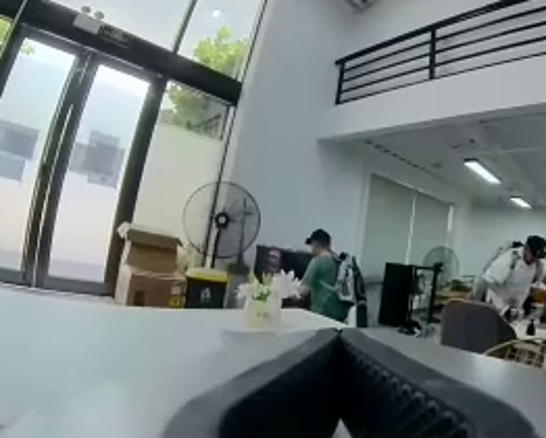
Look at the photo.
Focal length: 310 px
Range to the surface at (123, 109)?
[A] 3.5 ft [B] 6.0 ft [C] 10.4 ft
C
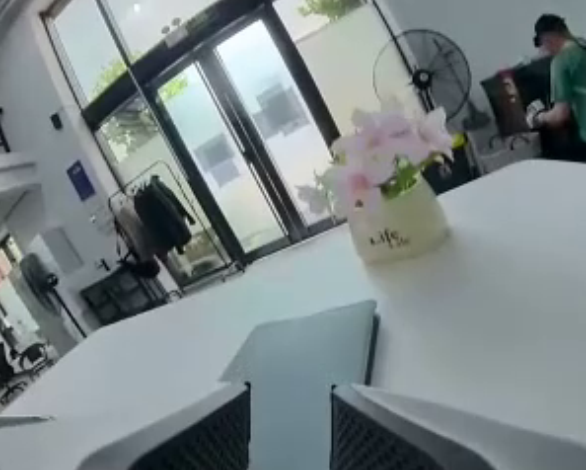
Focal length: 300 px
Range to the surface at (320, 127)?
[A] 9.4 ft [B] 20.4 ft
A
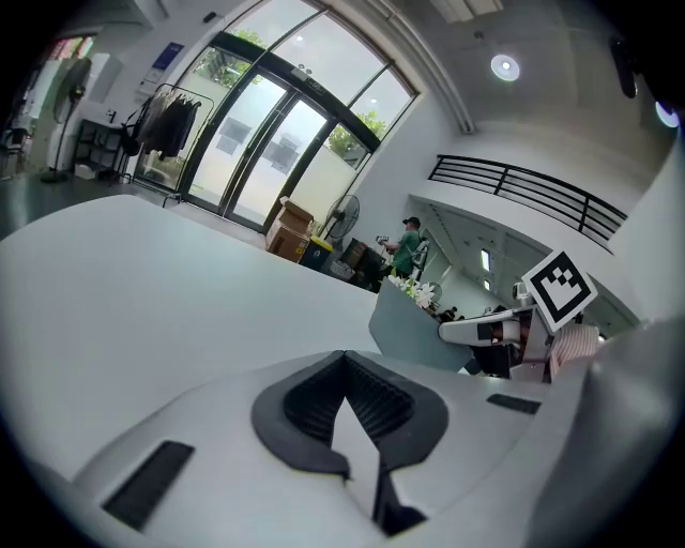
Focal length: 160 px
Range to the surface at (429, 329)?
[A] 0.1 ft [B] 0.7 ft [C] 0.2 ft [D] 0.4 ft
B
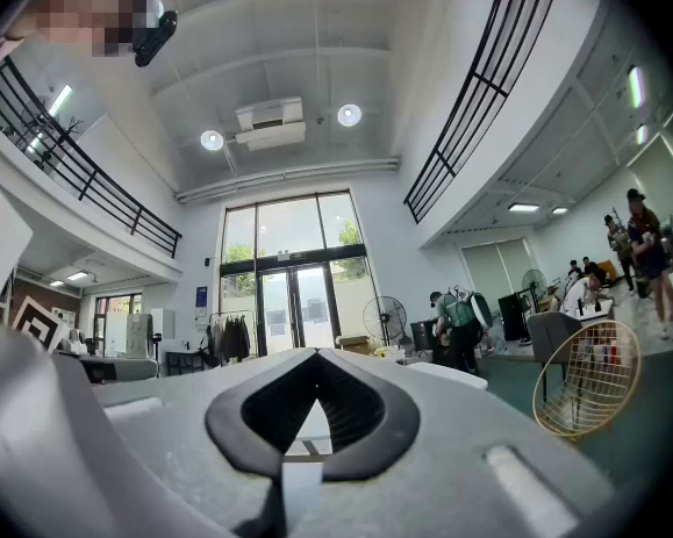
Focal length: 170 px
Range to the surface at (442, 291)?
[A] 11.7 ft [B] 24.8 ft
A
